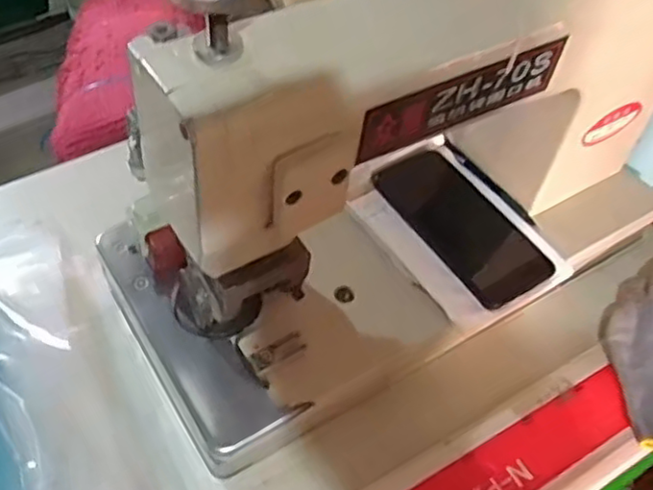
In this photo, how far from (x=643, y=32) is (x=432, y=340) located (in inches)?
13.43

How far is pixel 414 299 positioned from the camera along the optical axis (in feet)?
1.857

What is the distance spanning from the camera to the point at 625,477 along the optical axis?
537 mm

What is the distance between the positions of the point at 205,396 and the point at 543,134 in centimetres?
35.1

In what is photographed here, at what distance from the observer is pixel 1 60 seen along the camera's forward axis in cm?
170.9

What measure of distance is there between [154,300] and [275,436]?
6.01 inches

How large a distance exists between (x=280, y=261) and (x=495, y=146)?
0.258m

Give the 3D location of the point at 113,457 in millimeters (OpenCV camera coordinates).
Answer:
(-164, 163, 490)

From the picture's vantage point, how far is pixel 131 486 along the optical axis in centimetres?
47.6

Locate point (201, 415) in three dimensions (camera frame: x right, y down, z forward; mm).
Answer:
(-94, 126, 482)

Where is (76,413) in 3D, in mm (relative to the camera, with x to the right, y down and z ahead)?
(-197, 133, 499)

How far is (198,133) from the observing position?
1.095ft

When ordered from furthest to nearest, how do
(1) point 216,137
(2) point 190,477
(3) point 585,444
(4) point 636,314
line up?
(4) point 636,314 → (3) point 585,444 → (2) point 190,477 → (1) point 216,137

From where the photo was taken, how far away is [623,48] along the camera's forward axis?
0.659 meters

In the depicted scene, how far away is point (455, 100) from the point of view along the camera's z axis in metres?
0.435

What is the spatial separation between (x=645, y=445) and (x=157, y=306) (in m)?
0.402

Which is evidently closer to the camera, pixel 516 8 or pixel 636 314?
pixel 516 8

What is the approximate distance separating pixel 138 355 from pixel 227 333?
0.093 meters

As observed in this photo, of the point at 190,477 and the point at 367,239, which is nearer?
the point at 190,477

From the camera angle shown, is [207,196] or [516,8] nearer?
[207,196]

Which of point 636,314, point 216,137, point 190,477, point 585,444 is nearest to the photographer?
point 216,137

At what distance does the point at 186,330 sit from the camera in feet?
1.719

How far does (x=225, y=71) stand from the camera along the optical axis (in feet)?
1.150
